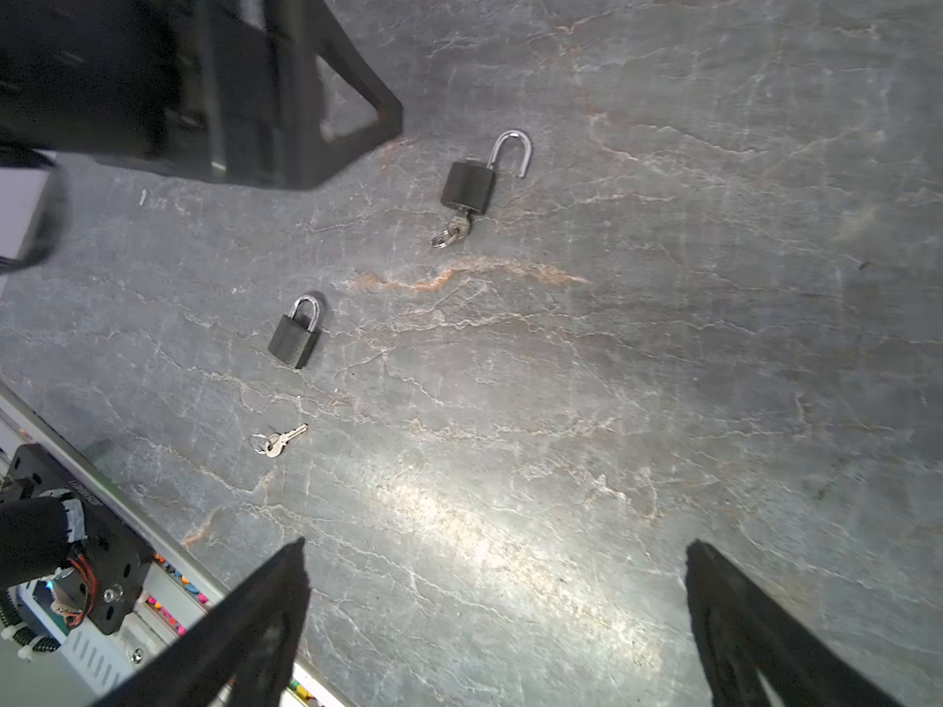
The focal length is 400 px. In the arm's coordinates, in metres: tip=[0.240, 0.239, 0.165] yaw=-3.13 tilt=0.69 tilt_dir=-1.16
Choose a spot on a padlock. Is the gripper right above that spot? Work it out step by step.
Padlock: at (294, 337)
Going straight down, the gripper lands at: (568, 470)
Gap right in the image ≈ -0.201 m
Gap up in the image ≈ 0.084 m
Image right, in the arm's axes = (cos(yaw), sin(yaw)) = (cos(-3.13), sin(-3.13)) = (-1.000, -0.012)
Image up, in the arm's axes = (-sin(yaw), cos(yaw)) = (0.012, -1.000)
Move = gap right × image right + gap up × image up = -0.201 × (-1.000, -0.012) + 0.084 × (0.012, -1.000) = (0.202, -0.082) m
New position = tip + move = (0.240, 0.239) + (0.202, -0.082) = (0.442, 0.157) m
Length of the move = √(0.202² + (-0.082)²) = 0.218 m
Lined up (within 0.02 m)? 0.218 ≥ 0.02, so no
